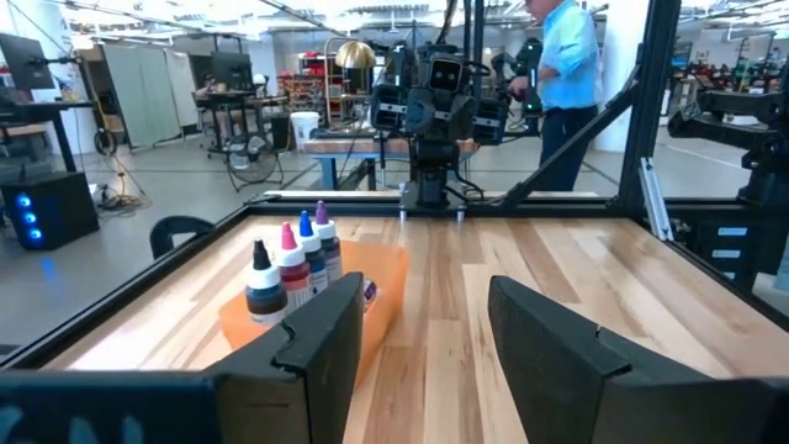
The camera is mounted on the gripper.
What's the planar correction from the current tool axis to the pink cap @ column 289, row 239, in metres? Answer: left by 0.113 m, down by 0.086 m
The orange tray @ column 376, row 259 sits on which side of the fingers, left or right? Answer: left
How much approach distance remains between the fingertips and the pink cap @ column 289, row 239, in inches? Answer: approx. 10.0 in
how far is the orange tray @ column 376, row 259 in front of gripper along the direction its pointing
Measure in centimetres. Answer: approx. 33.3 cm
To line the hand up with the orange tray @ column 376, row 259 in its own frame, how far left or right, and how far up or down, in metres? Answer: left by 0.036 m, down by 0.143 m
